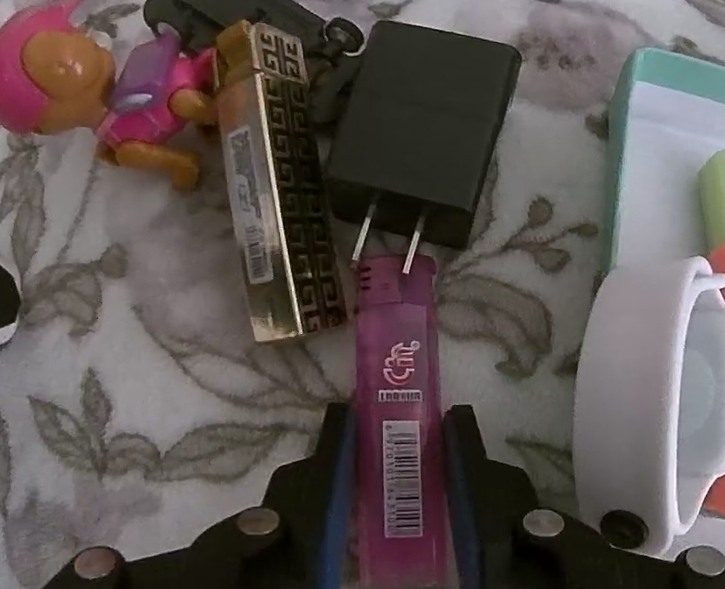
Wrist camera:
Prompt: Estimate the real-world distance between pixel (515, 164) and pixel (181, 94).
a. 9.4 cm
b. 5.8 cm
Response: a.

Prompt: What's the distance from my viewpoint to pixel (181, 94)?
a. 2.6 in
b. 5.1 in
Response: b.

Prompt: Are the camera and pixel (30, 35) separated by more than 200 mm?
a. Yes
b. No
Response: b.

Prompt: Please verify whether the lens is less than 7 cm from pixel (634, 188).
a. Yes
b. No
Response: b.

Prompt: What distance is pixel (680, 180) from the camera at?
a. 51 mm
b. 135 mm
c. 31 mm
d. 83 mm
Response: b.

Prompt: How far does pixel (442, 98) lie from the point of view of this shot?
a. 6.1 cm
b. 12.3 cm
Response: b.

